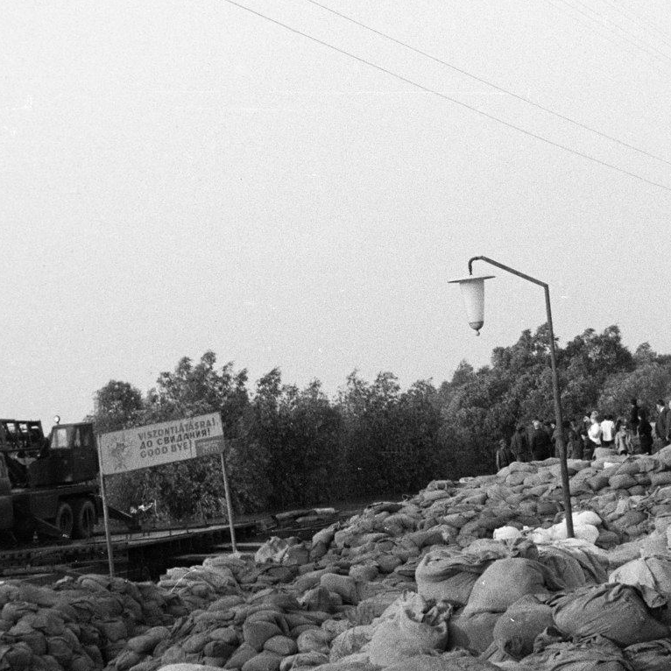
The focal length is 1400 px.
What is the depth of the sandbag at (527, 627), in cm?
703.9
